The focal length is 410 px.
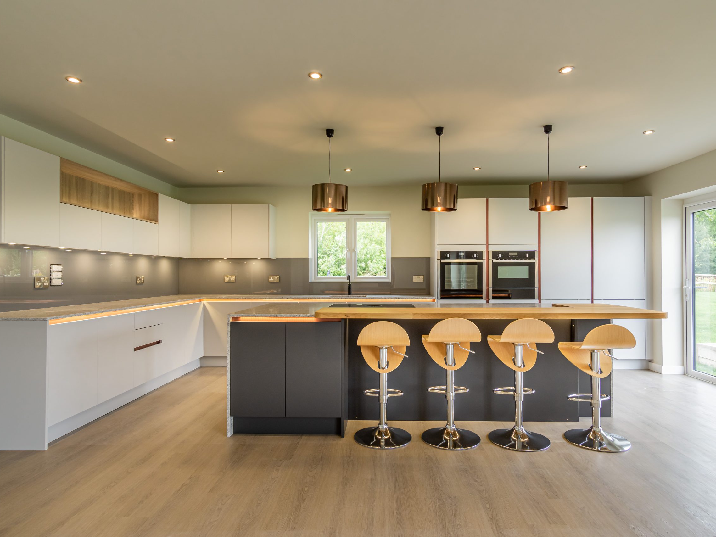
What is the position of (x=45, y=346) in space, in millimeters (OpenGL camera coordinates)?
(-2128, -535, -2848)

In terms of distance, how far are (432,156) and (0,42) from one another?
3.45 m

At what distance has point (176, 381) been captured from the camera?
4731 mm

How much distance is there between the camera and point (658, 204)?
4944mm

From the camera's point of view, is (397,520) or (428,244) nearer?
(397,520)

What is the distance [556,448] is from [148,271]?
15.9 feet

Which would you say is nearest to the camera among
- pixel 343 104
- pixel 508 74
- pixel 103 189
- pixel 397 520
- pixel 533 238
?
pixel 397 520

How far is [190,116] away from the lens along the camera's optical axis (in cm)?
325

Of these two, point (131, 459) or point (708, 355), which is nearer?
point (131, 459)

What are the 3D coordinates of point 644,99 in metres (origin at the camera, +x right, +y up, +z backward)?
(2.05, 1.21, -2.87)

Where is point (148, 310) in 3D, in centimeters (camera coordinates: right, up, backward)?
(-206, -42, -409)

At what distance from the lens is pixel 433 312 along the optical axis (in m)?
2.95

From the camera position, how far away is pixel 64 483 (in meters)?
2.41

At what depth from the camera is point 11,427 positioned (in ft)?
9.36

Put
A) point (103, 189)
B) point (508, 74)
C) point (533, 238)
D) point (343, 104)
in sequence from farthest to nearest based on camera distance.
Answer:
point (533, 238) → point (103, 189) → point (343, 104) → point (508, 74)

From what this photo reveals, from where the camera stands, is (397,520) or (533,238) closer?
(397,520)

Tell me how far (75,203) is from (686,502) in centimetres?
484

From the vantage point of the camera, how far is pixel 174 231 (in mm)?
5353

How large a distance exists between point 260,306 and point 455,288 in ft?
8.79

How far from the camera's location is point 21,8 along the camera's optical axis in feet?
6.39

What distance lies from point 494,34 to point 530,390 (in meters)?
2.29

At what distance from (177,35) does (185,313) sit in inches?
134

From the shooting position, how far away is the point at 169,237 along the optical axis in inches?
207
